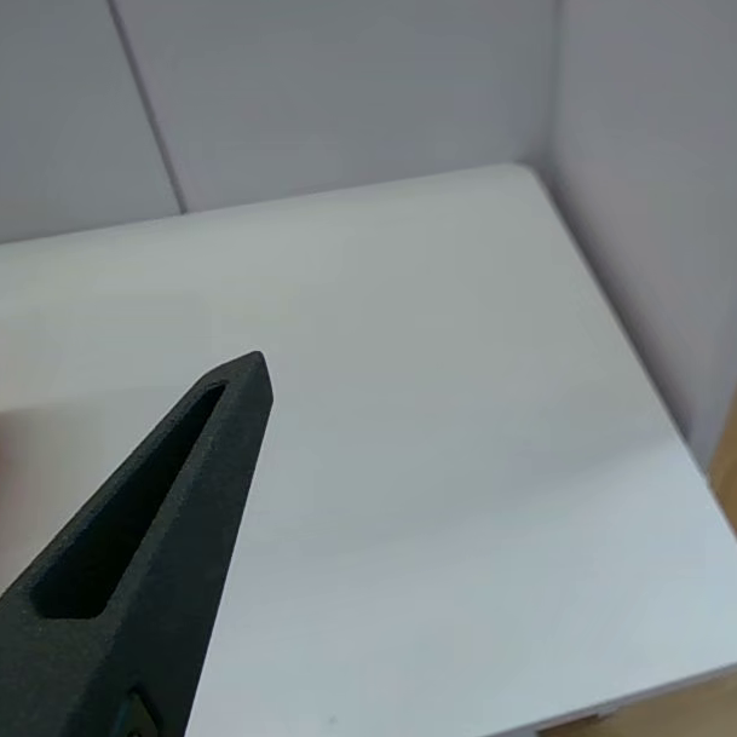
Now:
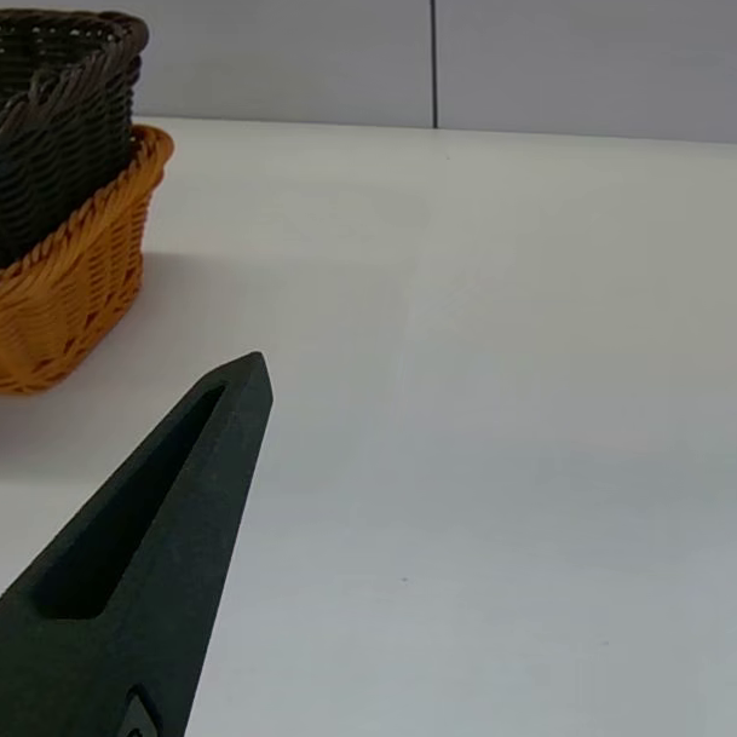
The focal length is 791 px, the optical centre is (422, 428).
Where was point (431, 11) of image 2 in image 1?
[158, 122]
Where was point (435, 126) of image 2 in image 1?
[183, 210]
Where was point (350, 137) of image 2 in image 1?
[115, 236]
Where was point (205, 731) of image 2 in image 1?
out of view
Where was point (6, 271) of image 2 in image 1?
out of view
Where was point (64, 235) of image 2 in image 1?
out of view
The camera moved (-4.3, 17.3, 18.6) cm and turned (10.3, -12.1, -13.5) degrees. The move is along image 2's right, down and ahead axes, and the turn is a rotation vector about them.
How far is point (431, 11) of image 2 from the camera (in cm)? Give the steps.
Match in image 1: (158, 122)
Lens distortion: too large to triangulate
Depth ≈ 68.9 cm
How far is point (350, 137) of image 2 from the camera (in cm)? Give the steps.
Match in image 1: (115, 236)
Lens distortion: too large to triangulate
Depth ≈ 73.9 cm
